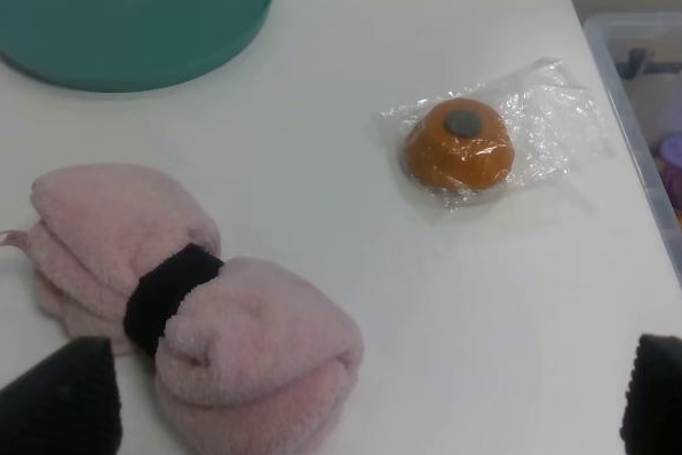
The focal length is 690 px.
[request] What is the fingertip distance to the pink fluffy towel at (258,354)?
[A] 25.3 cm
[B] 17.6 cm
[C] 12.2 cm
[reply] [B] 17.6 cm
